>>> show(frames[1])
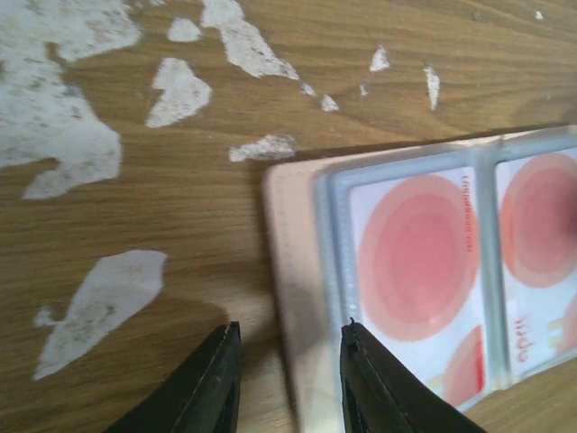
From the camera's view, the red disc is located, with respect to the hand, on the right.
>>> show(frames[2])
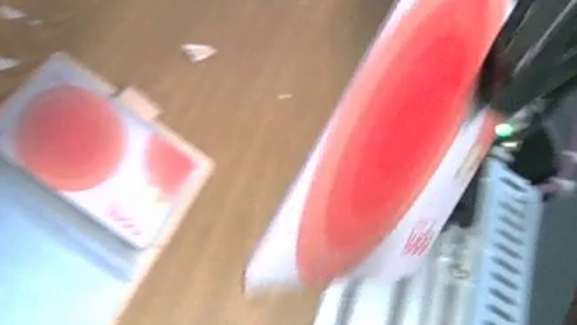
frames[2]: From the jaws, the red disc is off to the left as seen in the photo.
